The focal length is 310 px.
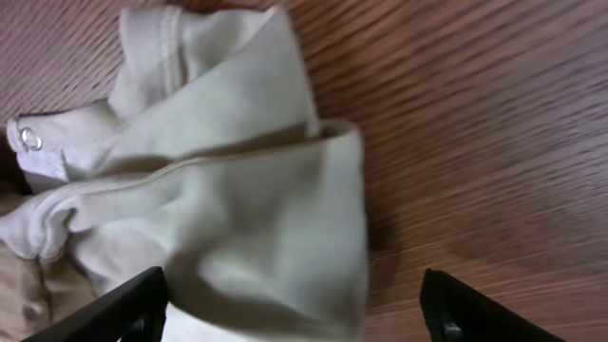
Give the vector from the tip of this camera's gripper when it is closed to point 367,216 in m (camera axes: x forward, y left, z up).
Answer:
(0.015, -0.024, 0.018)

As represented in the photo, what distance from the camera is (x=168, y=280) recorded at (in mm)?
100

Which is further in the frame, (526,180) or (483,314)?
(526,180)

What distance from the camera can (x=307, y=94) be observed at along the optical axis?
0.299 feet

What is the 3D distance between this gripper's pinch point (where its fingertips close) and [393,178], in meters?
0.04

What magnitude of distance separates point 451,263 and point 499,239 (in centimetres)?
1.8

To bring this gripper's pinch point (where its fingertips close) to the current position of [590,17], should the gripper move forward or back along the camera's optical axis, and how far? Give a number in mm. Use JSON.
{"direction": "back", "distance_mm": 22}

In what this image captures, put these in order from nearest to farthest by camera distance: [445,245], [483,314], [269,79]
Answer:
[483,314] → [269,79] → [445,245]

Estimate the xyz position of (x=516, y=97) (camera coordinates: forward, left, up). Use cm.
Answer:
(8.3, -5.9, 2.0)

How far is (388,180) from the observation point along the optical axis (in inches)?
4.01

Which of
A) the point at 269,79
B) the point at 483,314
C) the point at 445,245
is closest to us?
the point at 483,314

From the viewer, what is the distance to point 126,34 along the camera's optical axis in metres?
0.09

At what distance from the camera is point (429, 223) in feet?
0.35

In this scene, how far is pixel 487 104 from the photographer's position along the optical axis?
86 millimetres

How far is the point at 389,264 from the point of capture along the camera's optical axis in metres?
0.12

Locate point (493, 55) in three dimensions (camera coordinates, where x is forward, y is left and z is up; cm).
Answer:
(8.0, -5.1, 3.0)

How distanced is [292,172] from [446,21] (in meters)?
0.06

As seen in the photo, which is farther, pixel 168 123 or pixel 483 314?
pixel 168 123

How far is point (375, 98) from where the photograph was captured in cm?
9.1

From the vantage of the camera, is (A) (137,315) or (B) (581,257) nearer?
(A) (137,315)

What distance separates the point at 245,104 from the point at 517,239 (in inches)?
3.88

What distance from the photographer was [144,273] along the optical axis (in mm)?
85

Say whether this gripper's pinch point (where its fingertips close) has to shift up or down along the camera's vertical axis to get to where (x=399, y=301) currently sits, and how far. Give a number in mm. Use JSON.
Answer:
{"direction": "down", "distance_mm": 18}

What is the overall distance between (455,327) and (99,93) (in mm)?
135

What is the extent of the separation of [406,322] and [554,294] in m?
0.05

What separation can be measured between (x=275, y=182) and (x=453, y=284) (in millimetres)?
56

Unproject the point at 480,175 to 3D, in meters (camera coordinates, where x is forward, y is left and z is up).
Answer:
(0.095, -0.055, -0.002)
